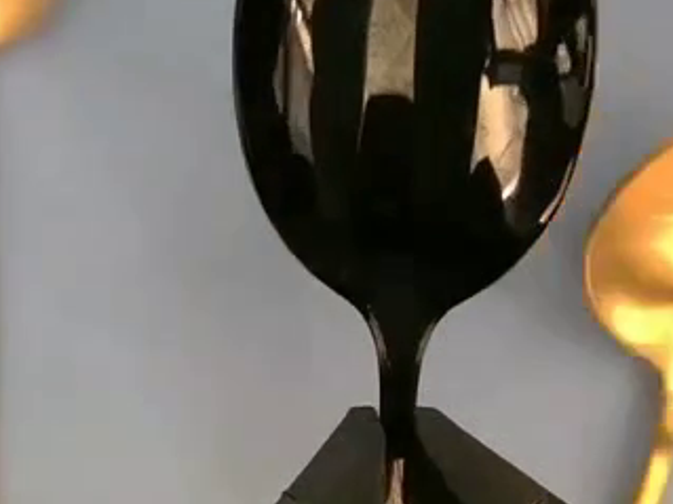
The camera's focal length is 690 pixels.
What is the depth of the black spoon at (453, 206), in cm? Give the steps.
Physical size ≈ 4.0 cm
Edge pixels: (262, 206), (558, 206)
Apparent size = 558 - 262 = 296 px
Depth = focal length * physical size / apparent size = 690 * 4.0 / 296 = 9.3 cm
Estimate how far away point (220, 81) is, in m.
0.14
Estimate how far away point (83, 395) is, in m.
0.17
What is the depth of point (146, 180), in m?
0.15
